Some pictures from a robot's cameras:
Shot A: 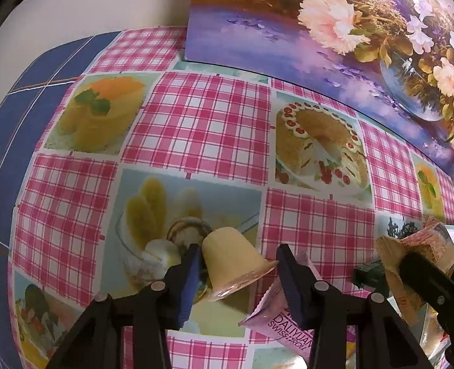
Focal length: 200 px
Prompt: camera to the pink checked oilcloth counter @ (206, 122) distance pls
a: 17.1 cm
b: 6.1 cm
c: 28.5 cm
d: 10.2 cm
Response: a

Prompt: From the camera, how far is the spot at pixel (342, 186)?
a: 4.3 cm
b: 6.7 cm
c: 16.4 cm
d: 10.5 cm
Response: c

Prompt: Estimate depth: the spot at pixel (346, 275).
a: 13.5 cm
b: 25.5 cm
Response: a

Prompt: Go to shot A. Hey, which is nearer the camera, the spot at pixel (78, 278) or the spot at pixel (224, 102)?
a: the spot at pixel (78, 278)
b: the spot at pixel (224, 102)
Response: a

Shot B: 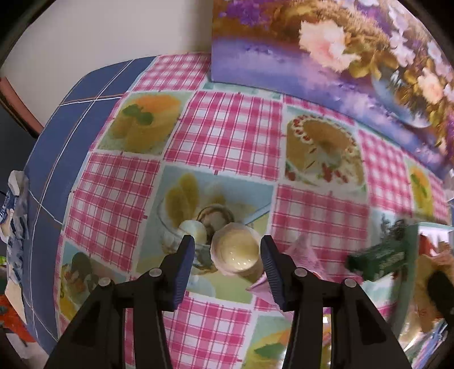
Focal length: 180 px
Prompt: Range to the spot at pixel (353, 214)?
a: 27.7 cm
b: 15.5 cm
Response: b

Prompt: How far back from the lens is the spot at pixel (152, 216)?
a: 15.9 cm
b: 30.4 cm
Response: a

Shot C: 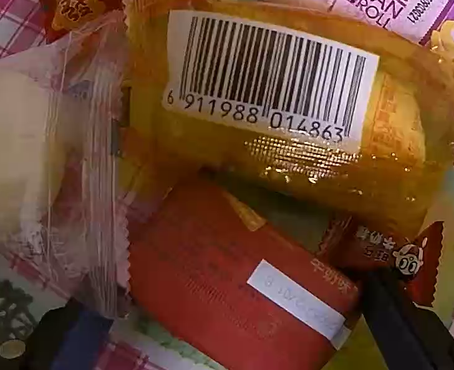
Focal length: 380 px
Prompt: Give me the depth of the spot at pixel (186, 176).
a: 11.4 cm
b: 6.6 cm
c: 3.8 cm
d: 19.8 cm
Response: a

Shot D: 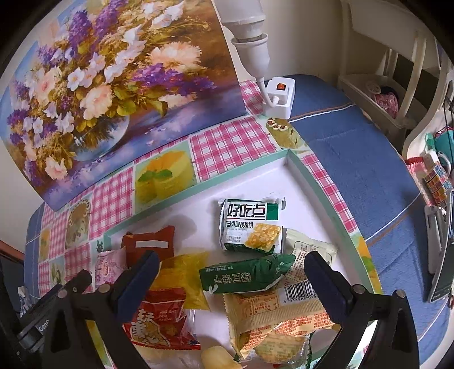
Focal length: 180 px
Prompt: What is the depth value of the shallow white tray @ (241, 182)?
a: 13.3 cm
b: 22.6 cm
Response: b

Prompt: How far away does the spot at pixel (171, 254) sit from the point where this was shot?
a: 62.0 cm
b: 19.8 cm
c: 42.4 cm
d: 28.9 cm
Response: b

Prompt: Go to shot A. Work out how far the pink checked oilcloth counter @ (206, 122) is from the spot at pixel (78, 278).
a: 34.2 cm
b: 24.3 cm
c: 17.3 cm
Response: c

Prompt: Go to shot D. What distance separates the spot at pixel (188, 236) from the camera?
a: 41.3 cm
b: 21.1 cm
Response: b

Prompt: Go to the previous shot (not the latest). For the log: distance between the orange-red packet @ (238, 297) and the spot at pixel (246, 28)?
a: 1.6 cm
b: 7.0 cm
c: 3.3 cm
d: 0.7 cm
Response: b

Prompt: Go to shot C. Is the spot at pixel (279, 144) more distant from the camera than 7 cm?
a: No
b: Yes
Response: b

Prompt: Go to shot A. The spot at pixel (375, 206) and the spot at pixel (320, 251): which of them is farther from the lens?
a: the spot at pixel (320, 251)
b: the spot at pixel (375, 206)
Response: b

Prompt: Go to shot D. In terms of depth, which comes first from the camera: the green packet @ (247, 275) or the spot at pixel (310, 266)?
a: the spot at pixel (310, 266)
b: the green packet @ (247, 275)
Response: a

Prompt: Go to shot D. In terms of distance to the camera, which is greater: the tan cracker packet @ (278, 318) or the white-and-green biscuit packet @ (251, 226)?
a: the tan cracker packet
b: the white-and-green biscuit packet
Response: b

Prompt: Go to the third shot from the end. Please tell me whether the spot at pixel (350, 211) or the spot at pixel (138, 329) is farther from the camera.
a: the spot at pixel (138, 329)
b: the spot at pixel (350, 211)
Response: b

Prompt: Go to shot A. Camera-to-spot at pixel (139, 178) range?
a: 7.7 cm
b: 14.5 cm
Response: b

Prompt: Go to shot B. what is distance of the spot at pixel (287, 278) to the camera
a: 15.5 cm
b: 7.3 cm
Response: b

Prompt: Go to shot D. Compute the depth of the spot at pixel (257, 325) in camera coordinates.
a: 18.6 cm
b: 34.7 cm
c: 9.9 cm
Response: c

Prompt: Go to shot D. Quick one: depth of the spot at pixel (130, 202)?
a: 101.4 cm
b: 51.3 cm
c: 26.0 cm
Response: c

